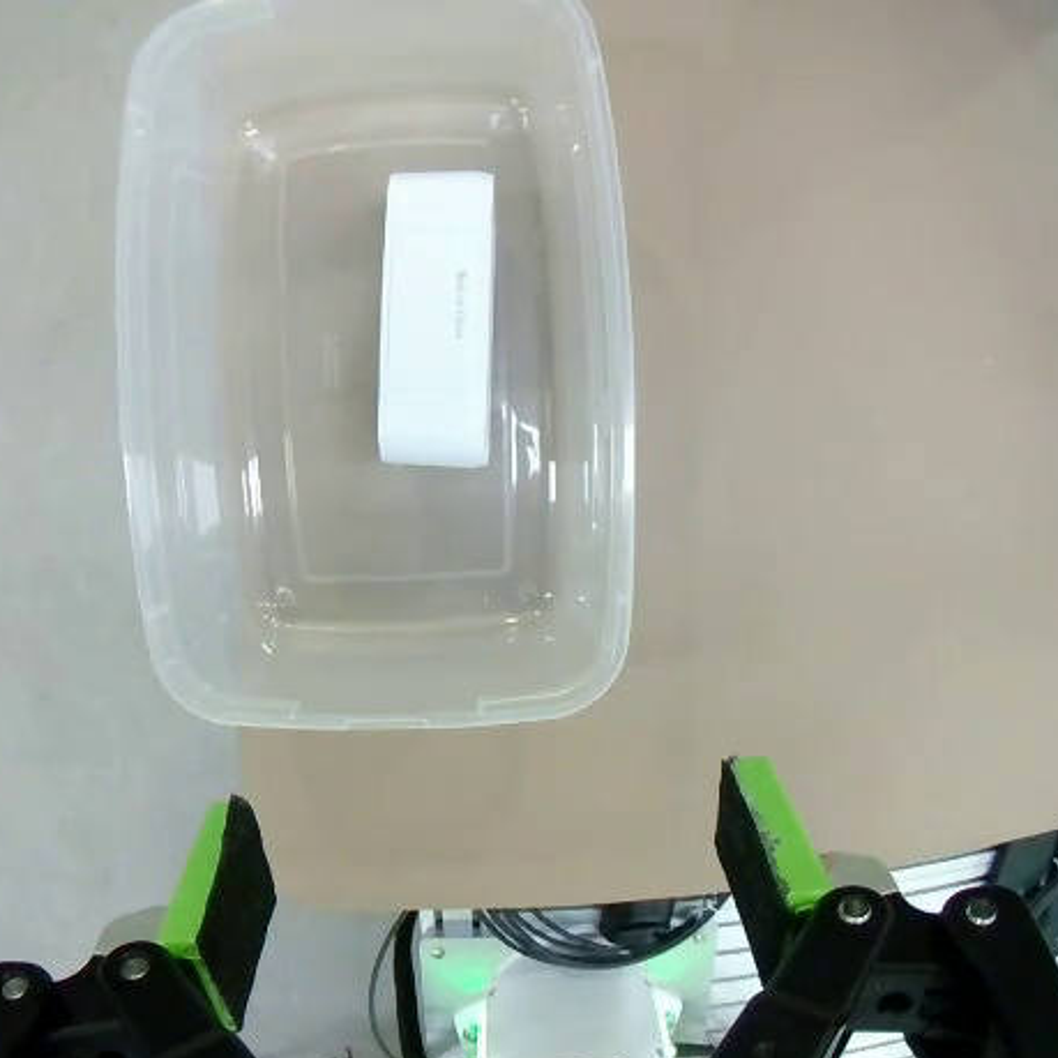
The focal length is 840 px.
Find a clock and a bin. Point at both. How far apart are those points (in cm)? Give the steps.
Clock: pixel (439, 319), depth ≈ 35.1 cm
Bin: pixel (379, 699), depth ≈ 36.5 cm
Offset in the image plane ≈ 16.8 cm
Depth offset = 36.5 - 35.1 = 1.4 cm
Distance = √(offset in the image plane² + depth offset²) = √(16.8² + 1.4²) = 16.9 cm
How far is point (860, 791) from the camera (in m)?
0.448
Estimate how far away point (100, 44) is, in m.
1.180
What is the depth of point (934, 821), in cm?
44.9
